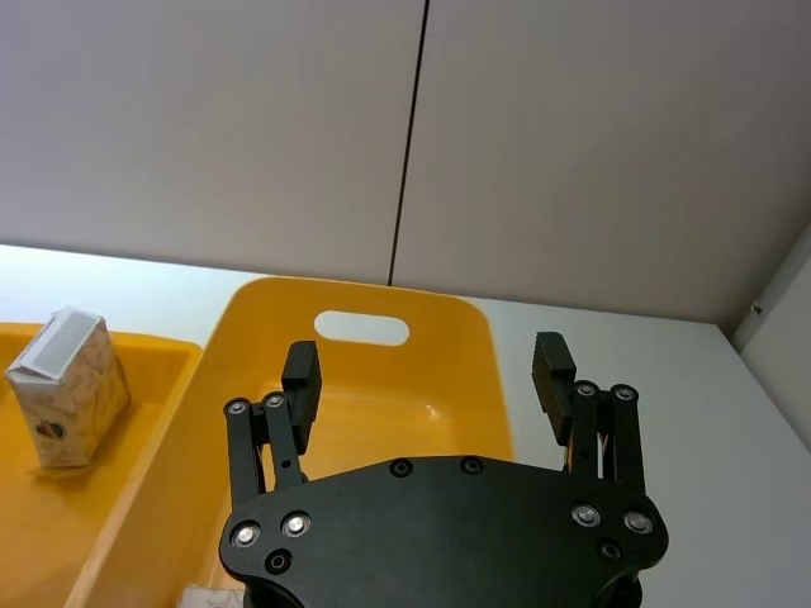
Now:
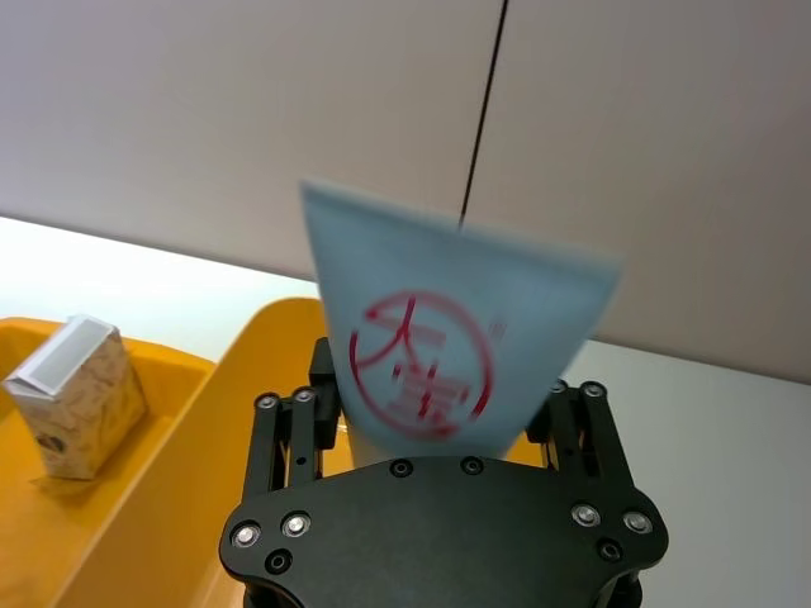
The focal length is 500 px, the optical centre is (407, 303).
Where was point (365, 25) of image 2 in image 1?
[308, 32]
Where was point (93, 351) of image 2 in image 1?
[85, 339]
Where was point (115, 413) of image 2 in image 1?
[106, 400]
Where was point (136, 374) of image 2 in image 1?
[119, 363]
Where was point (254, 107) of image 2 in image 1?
[203, 109]
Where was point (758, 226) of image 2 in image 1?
[648, 192]
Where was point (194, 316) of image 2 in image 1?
[156, 313]
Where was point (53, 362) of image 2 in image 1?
[52, 350]
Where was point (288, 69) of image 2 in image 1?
[236, 72]
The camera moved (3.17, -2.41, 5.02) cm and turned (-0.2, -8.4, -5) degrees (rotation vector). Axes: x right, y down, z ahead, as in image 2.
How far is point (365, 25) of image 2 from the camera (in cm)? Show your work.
In image 1: (308, 32)
Lens distortion: small
Corrected for the turn = (308, 32) rotated by (0.2, 8.4, 5) degrees = (406, 29)
Disparity in x = 406 − 365 = 41 px
Pixels from centre = 406 − 407 = -1 px
Depth = (focal length × move right − pixels from centre × move ahead) / disparity = (500 × 3.17 − (-1) × 5.02) / 41 = (1585 − (-5.02)) / 41 = 1590.02 / 41 = 38.8 cm
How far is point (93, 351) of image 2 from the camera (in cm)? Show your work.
In image 1: (85, 339)
Lens distortion: small
Corrected for the turn = (85, 339) rotated by (0.2, 8.4, 5) degrees = (179, 312)
Disparity in x = 179 − 93 = 86 px
Pixels from centre = 179 − 407 = -228 px
Depth = (focal length × move right − pixels from centre × move ahead) / disparity = (500 × 3.17 − (-228) × 5.02) / 86 = (1585 − (-1144.56)) / 86 = 2729.56 / 86 = 31.7 cm
